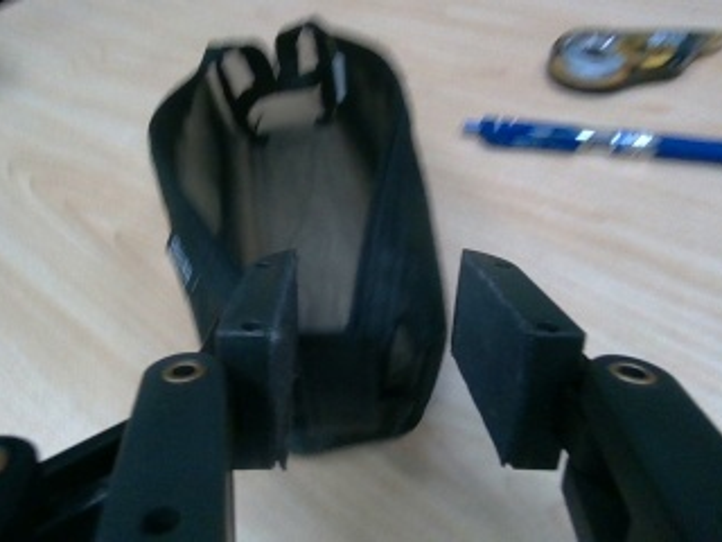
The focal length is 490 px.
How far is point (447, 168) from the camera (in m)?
0.258
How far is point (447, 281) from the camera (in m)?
0.215
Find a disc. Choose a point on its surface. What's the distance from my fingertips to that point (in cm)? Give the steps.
Where the fingertips would meet: pixel (367, 299), depth ~ 11.2 cm
Disc: pixel (628, 55), depth ~ 27.7 cm
Ahead = object depth - fingertip depth = 27.7 - 11.2 = 16.5 cm
Right of the fingertips ~ 16.2 cm
Down from the fingertips ~ -12.9 cm
Distance = sqrt(ahead**2 + right**2 + down**2) = sqrt(16.5**2 + 16.2**2 + (-12.9)**2) = 26.5 cm
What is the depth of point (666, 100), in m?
0.268
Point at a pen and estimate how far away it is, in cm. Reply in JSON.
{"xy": [628, 141], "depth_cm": 24.0}
